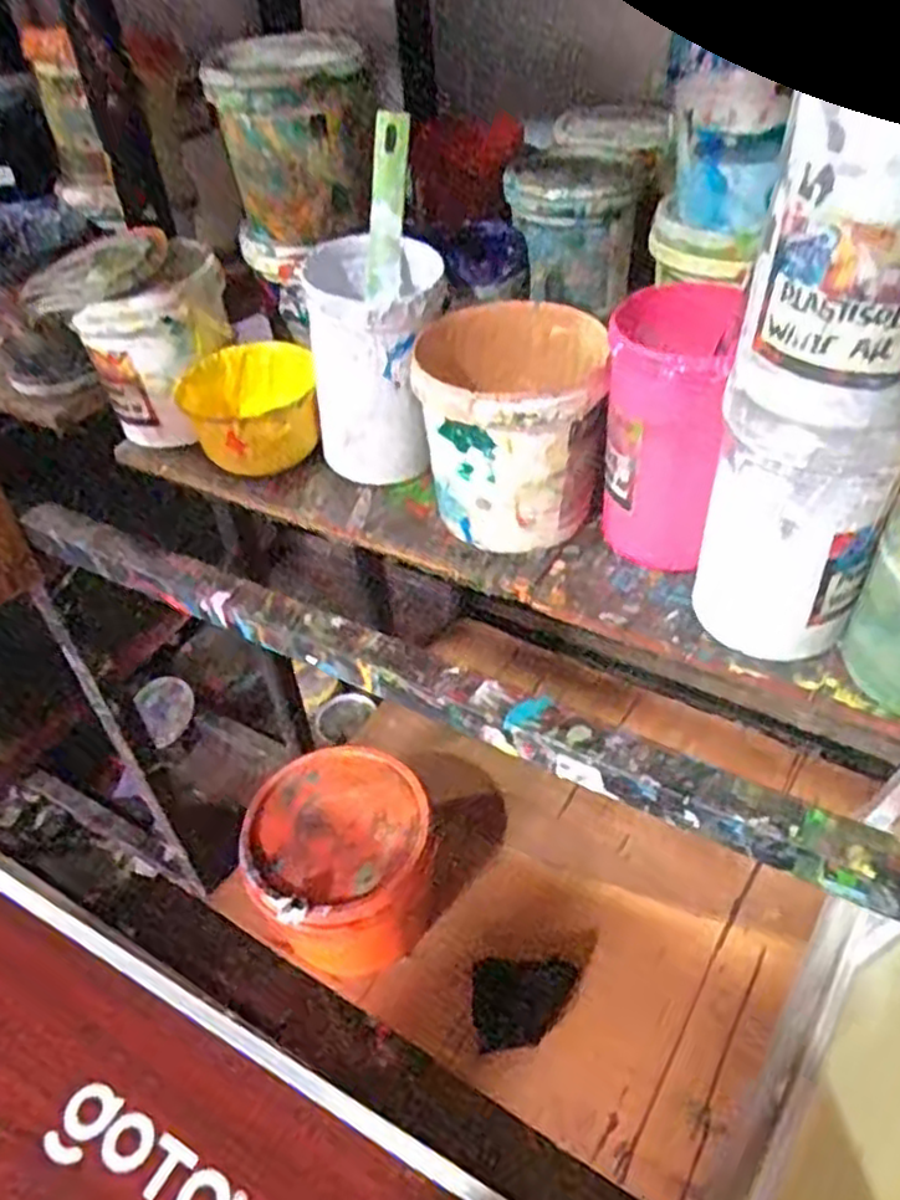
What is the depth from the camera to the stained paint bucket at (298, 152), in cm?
64.8
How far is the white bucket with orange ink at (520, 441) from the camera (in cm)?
56.2
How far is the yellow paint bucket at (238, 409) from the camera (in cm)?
65.3
